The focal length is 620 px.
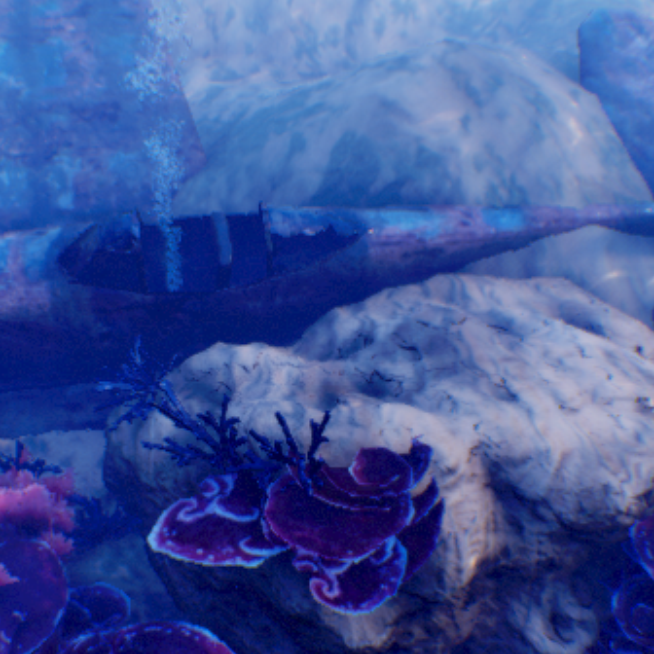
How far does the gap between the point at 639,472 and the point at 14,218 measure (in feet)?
20.8

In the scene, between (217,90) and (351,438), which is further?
(217,90)

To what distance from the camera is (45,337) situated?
5222 mm

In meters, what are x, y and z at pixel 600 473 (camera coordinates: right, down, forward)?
(1.52, 0.84, 3.58)

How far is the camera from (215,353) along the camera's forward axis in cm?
492

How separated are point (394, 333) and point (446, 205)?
174cm

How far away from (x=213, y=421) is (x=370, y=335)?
170 centimetres

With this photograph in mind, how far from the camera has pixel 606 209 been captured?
6.00m

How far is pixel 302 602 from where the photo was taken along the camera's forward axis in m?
3.25

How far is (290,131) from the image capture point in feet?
22.3

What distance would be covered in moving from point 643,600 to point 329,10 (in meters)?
9.32

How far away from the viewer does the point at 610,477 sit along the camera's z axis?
3563 millimetres

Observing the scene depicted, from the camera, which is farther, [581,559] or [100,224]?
[100,224]

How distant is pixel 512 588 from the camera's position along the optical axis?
374 cm

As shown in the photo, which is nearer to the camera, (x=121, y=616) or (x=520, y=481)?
(x=520, y=481)

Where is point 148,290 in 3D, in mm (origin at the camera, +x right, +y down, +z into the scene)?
(-1533, -291, 5242)

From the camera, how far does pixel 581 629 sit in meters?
3.70

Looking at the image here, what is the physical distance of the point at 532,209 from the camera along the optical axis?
19.4 ft

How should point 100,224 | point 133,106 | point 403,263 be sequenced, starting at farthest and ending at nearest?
point 133,106, point 403,263, point 100,224

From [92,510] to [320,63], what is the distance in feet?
25.0

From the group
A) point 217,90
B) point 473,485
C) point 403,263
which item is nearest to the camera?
point 473,485

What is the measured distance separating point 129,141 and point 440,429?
537 cm

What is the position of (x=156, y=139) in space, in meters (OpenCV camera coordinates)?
(-2.01, -2.16, 7.33)
